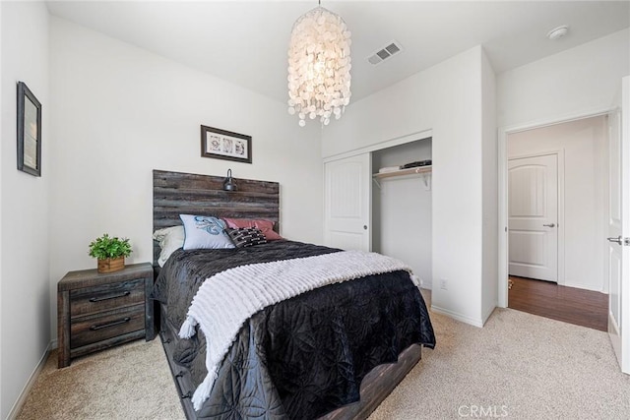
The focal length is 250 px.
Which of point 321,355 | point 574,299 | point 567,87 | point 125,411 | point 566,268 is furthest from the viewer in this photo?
point 566,268

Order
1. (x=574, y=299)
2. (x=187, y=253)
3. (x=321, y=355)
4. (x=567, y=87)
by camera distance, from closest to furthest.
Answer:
(x=321, y=355)
(x=187, y=253)
(x=567, y=87)
(x=574, y=299)

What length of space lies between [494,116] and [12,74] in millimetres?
3961

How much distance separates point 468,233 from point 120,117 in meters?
3.56

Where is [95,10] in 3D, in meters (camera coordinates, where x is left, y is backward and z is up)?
(1.79, -2.01, 1.63)

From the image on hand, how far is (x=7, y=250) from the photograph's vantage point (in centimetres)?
127

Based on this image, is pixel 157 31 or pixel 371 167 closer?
pixel 157 31

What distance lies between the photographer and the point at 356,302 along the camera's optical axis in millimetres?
1305

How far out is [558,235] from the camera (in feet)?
12.3

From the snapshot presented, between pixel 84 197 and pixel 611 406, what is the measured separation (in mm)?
3940

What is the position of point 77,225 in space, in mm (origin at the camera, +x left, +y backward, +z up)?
(2044, -2121, -135)

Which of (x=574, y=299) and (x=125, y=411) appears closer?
(x=125, y=411)

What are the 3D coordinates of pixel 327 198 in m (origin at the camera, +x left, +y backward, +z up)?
(-0.20, -4.09, 0.20)

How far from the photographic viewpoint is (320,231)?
4.07 meters

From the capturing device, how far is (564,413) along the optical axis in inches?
52.5

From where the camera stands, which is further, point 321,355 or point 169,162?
point 169,162

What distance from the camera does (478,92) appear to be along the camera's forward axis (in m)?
2.40

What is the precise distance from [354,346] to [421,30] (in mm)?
2624

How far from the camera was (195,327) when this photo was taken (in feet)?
3.78

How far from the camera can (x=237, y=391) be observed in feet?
3.01

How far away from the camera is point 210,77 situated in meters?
2.93

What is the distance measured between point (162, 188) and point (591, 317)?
4.59 m

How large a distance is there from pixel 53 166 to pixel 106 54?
1.14 m
